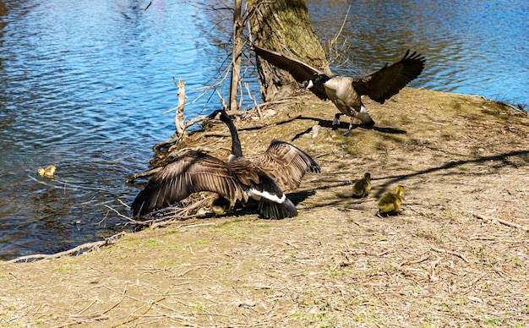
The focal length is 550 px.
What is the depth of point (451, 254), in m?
5.004
